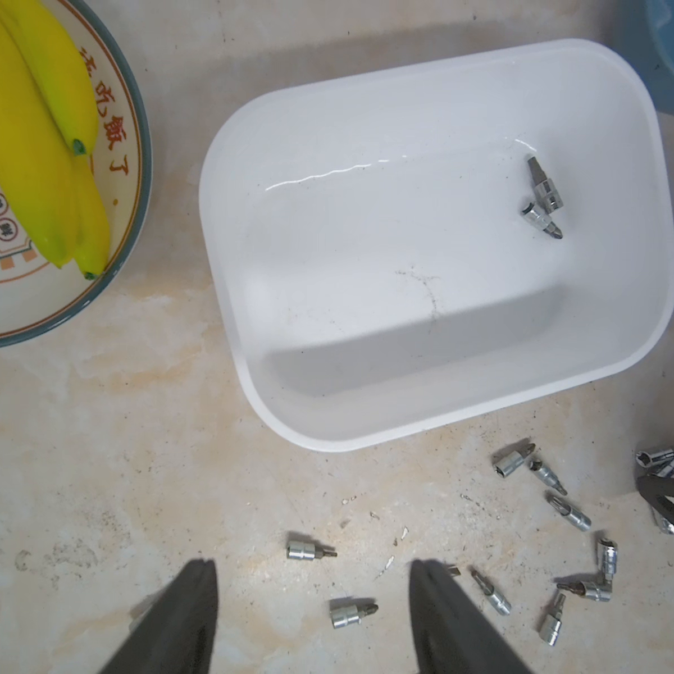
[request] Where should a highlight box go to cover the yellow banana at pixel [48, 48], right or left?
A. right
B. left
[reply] B
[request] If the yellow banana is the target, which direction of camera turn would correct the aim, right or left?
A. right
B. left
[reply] B
